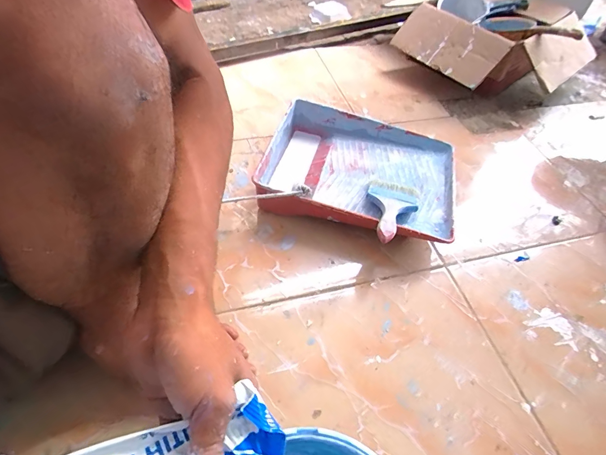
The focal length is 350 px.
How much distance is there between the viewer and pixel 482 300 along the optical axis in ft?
1.905

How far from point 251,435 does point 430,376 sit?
0.340 metres

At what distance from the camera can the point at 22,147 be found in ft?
0.510

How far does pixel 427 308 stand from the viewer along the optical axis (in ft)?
1.867

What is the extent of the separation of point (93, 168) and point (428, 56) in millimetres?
995

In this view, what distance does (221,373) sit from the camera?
235mm

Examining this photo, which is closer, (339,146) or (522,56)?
(339,146)

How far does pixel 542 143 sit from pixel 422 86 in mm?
346

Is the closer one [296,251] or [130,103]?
[130,103]

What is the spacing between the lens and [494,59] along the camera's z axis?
88.3 centimetres

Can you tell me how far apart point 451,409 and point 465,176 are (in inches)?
19.51

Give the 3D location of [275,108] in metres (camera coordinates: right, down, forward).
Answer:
(-0.071, -0.310, 0.901)

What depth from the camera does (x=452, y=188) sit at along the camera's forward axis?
675mm

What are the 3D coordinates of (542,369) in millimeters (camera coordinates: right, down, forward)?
(353, 210, 523)

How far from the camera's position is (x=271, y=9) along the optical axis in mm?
1309

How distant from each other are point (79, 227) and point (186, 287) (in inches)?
3.09

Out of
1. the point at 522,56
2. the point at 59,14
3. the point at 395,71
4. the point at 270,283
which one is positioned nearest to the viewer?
the point at 59,14

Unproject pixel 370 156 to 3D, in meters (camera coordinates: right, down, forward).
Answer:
(0.146, -0.154, 0.755)

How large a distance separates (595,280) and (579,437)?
0.286 metres

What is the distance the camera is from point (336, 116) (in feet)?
2.514

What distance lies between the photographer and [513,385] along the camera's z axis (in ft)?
1.670

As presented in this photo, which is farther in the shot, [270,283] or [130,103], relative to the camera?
[270,283]

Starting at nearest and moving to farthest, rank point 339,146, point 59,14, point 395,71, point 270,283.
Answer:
1. point 59,14
2. point 270,283
3. point 339,146
4. point 395,71
